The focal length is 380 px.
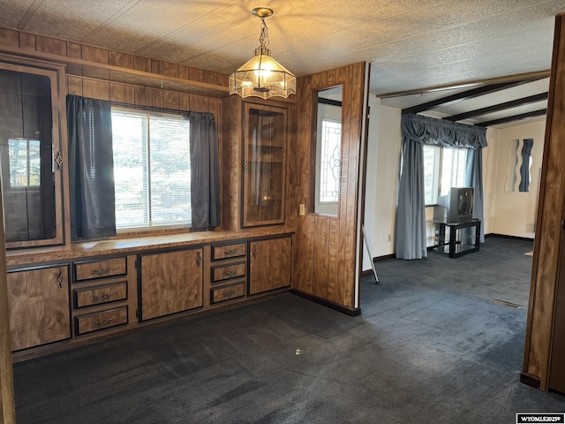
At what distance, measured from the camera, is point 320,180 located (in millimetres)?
4578

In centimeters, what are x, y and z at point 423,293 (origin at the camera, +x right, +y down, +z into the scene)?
(170, 99, 454)

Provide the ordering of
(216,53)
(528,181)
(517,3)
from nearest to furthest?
1. (517,3)
2. (216,53)
3. (528,181)

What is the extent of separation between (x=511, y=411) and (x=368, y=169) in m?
3.53

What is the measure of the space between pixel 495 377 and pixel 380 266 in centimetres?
311

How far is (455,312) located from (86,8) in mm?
4168

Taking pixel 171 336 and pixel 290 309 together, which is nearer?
pixel 171 336

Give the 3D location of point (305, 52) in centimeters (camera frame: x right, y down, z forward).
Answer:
(19, -138, 325)

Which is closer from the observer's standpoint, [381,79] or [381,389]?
[381,389]

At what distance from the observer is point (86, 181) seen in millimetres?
3246

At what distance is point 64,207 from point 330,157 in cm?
296

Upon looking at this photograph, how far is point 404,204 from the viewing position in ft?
19.9

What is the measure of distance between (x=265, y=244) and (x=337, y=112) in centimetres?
206

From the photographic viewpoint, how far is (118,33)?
9.23 feet

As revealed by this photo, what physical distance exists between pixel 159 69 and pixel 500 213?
8132 mm

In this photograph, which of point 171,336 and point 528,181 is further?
point 528,181

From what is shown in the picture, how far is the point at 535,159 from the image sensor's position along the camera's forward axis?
8.07m

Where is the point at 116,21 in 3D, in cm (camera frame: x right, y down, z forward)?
(-115, -131, 260)

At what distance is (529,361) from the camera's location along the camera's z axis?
2.60 m

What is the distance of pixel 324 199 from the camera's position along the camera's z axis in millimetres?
4617

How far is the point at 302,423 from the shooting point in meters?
2.16

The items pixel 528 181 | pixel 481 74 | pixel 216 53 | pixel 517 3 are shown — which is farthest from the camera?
pixel 528 181

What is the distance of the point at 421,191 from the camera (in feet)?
20.4
